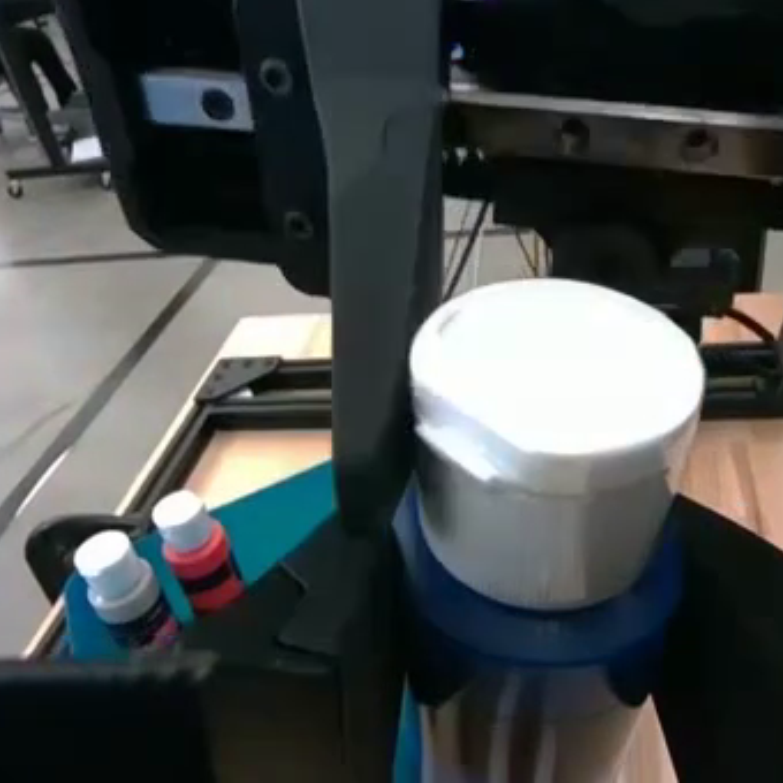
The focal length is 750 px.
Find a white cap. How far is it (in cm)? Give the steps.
Location: (183, 521)
Opposite edges: (169, 496), (197, 546)
Size in pixels = √((197 - 169)² + (546 - 496)²) = 57 px
Actual size ≈ 3.1 cm
Distance from the camera = focal length · actual size / size in pixels = 750 · 3.1 / 57 = 40.8 cm
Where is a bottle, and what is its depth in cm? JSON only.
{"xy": [127, 599], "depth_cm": 38.3}
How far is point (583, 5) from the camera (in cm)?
11.6
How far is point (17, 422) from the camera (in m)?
2.19
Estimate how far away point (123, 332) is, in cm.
256.5
